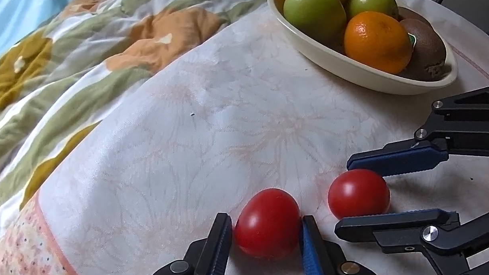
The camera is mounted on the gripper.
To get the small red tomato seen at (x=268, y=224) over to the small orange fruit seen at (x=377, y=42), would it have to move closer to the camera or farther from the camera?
farther
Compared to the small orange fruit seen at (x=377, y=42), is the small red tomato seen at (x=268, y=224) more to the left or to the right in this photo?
left
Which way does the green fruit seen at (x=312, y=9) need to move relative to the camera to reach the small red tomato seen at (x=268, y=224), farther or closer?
closer
